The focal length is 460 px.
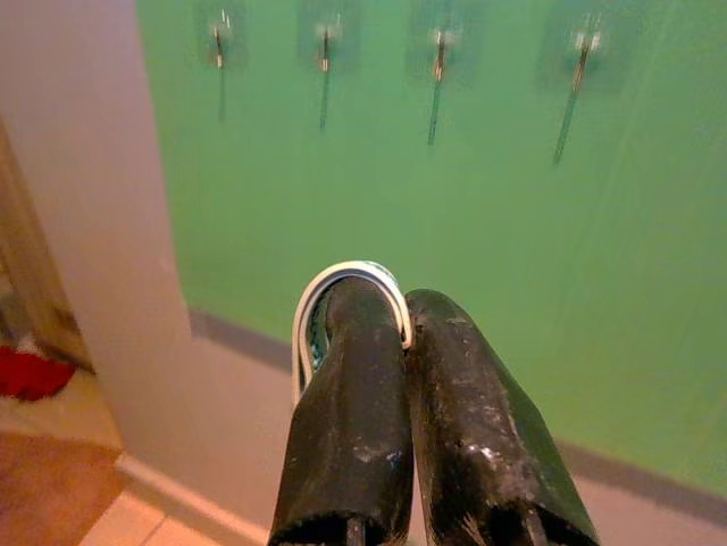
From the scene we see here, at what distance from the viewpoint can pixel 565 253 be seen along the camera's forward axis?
1.089 feet

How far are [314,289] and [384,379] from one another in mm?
41

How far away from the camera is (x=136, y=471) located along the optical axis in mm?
954

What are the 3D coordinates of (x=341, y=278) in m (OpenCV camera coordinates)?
(-0.004, 0.002, 0.098)

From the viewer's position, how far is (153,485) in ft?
3.065

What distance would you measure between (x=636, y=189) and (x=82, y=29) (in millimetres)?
520

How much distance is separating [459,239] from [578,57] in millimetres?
146

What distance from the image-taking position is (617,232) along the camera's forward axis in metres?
0.310

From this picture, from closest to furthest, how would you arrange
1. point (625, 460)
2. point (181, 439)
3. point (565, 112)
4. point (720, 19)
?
point (720, 19)
point (565, 112)
point (625, 460)
point (181, 439)

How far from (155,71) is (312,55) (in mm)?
180

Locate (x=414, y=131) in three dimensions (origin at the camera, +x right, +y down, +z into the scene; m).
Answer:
(0.041, -0.101, 0.343)

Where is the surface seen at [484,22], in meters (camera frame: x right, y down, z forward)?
(0.080, -0.156, 0.292)

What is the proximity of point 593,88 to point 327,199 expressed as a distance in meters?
0.218

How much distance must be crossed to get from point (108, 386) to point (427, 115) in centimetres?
79.5

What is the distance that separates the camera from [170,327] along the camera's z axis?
2.145ft

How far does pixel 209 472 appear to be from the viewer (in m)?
0.836

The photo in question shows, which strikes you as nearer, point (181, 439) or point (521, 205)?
point (521, 205)

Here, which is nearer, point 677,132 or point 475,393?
point 475,393

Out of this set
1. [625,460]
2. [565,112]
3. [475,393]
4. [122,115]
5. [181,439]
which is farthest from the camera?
[181,439]

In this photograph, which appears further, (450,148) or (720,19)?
(450,148)

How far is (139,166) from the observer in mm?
518

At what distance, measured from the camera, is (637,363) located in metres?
0.343

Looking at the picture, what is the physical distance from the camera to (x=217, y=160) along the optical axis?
17.80 inches
